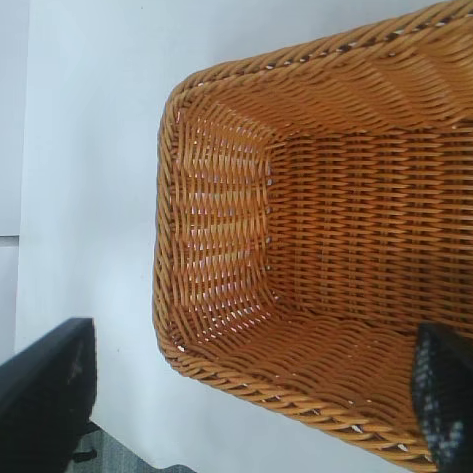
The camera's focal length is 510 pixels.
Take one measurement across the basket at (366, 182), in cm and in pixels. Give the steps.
Real size ≈ 18.5 cm
Opposite edges: (363, 27), (363, 446)
Size in pixels = 446 - 27 = 419 px
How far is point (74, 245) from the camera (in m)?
0.592
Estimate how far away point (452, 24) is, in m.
0.205
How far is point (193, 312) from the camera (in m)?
0.332
